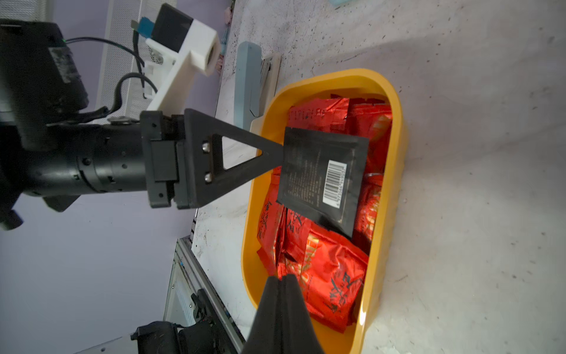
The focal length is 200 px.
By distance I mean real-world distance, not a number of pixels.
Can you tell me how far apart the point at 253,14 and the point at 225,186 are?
0.43 metres

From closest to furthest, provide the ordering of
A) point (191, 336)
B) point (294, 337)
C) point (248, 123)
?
1. point (294, 337)
2. point (248, 123)
3. point (191, 336)

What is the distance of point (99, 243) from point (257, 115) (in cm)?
53.3

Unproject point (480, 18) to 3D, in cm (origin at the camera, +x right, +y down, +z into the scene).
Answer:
(16.3, -11.6, 16.0)

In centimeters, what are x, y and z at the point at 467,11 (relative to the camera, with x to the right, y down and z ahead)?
(15.9, -12.7, 16.6)

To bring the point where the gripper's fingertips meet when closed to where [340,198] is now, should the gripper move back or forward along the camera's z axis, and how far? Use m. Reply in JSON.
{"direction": "forward", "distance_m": 0.070}

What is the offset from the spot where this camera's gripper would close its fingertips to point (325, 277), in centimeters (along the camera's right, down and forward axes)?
(4.2, 3.9, 8.8)

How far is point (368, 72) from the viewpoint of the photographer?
158 millimetres

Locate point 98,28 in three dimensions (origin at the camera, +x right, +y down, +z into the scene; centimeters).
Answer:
(-38.4, -28.5, 41.8)

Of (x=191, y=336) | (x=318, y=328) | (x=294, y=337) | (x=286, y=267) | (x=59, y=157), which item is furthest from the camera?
(x=191, y=336)

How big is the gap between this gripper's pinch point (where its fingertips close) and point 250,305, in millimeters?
303

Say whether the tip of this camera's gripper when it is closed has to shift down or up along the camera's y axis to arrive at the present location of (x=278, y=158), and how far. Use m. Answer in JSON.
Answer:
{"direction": "up", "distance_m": 0.062}

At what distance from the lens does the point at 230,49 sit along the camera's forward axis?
495 mm

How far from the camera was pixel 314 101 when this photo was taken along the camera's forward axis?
0.626 feet

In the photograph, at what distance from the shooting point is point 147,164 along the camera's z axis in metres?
0.14

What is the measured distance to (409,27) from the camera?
199 millimetres

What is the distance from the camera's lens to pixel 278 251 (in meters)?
0.23

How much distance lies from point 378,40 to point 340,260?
0.22 m

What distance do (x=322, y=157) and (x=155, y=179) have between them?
0.427ft

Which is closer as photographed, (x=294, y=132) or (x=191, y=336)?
(x=294, y=132)

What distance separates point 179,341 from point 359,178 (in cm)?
43.0

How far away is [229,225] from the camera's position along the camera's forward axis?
42.2cm

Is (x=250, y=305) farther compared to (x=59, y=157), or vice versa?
(x=250, y=305)

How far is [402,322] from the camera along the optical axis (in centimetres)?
18.1

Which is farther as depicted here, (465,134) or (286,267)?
(286,267)

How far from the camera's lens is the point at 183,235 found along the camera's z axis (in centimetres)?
65.1

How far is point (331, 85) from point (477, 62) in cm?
11.4
